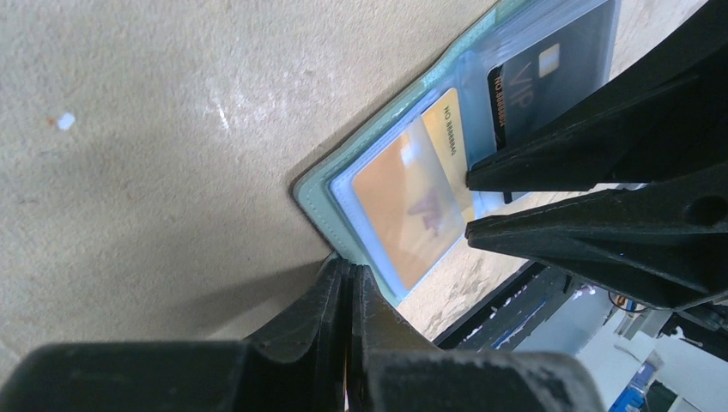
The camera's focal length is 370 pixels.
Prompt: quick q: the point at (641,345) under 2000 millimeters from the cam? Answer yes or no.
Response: No.

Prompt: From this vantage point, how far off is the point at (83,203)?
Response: In this image, the depth of the point at (83,203) is roughly 85 millimeters.

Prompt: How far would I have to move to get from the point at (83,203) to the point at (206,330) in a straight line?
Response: The Euclidean distance from the point at (83,203) to the point at (206,330) measures 61 millimeters.

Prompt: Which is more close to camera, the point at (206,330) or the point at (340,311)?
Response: Depth-wise, of the point at (206,330) and the point at (340,311), the nearer is the point at (340,311).

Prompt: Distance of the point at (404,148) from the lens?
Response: Seen from the camera, the point at (404,148) lies at a depth of 134 millimeters.

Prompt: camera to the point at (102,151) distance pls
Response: Seen from the camera, the point at (102,151) lies at a depth of 82 millimeters.

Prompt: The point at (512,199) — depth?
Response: Measured from the camera, the point at (512,199) is 198 millimeters away.

